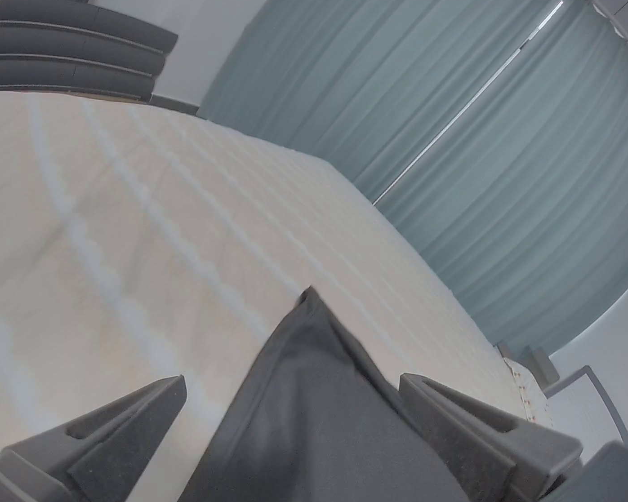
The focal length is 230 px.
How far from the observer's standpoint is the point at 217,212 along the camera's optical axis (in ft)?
0.840

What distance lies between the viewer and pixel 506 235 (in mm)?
1182

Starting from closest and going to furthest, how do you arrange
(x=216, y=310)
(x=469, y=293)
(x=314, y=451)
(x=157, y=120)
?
1. (x=314, y=451)
2. (x=216, y=310)
3. (x=157, y=120)
4. (x=469, y=293)

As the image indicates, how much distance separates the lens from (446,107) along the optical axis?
3.752 ft

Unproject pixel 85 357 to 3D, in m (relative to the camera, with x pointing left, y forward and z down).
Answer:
(0.122, 0.082, 0.056)

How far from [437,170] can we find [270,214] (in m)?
1.275

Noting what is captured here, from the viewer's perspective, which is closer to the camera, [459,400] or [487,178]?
[459,400]

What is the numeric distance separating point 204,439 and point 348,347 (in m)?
0.157

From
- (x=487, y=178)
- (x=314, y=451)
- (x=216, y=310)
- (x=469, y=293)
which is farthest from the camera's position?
(x=469, y=293)

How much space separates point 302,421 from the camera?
5.43 inches

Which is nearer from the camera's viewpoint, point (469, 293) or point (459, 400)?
point (459, 400)

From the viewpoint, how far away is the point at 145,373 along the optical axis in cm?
10.2

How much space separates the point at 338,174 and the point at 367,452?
3.696ft

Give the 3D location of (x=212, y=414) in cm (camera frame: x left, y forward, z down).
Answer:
(5.9, 11.2, 9.8)

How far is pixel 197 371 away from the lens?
0.125 m

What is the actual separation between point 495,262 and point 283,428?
1591mm

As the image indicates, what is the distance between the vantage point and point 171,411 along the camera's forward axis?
68 millimetres

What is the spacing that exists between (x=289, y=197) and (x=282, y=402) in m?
0.370

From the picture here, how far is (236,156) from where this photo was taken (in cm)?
42.2

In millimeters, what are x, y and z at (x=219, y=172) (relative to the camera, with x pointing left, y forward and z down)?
(141, 327, -120)

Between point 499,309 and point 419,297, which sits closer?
point 419,297

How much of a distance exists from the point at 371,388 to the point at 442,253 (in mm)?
1354

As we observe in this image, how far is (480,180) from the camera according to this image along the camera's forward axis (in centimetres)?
117.5
